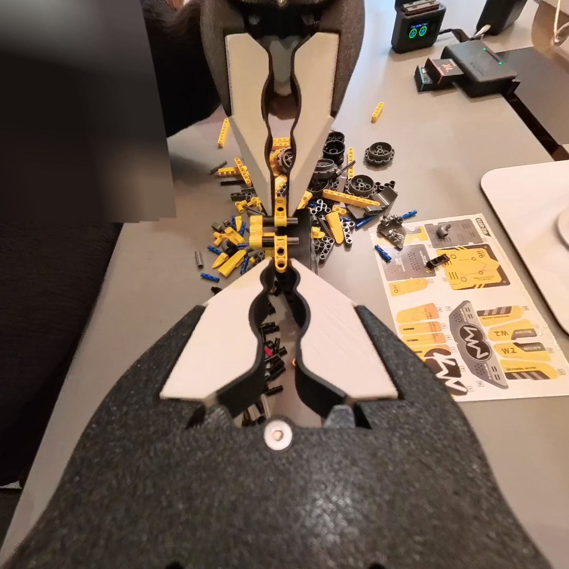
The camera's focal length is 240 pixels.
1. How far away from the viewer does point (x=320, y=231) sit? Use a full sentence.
In camera coordinates, point (x=320, y=231) has a depth of 11.6 inches.
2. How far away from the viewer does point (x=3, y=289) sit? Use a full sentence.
In camera coordinates, point (x=3, y=289) has a depth of 8.3 inches.
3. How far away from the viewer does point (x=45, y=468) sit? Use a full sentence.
In camera coordinates, point (x=45, y=468) has a depth of 8.6 inches.
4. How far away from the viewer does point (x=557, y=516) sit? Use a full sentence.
In camera coordinates, point (x=557, y=516) has a depth of 6.4 inches.
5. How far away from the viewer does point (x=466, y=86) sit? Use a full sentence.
In camera coordinates, point (x=466, y=86) has a depth of 15.0 inches.
